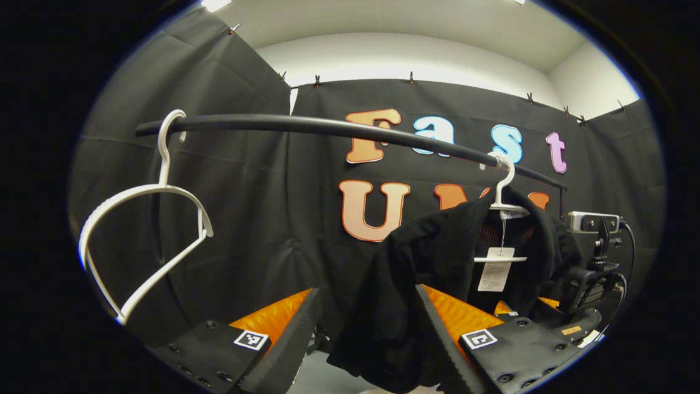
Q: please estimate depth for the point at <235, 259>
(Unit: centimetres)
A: 56.8 cm
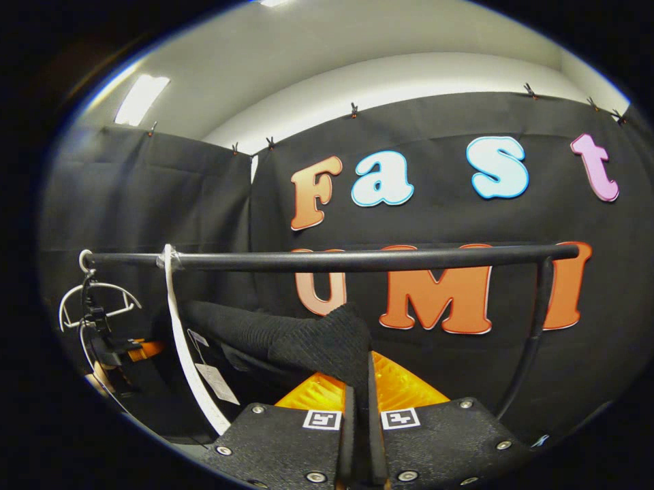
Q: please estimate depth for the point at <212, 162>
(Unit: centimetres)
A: 117.9 cm
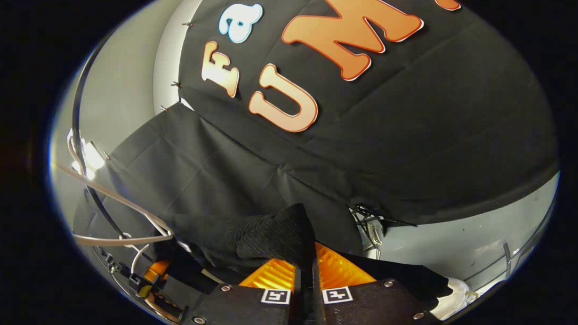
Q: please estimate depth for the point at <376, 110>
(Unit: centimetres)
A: 52.2 cm
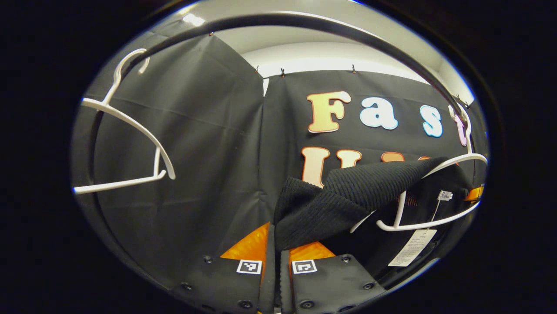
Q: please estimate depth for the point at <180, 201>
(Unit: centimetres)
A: 39.3 cm
